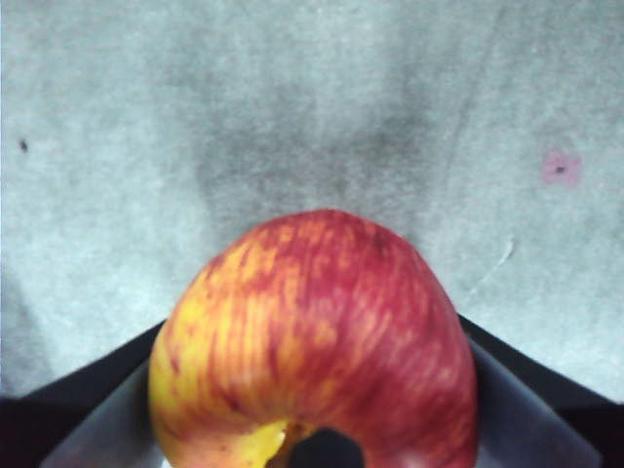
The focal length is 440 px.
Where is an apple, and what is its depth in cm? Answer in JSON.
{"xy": [319, 324], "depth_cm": 7.2}
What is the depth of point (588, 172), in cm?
12.5
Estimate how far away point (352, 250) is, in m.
0.08
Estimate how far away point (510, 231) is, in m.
0.13
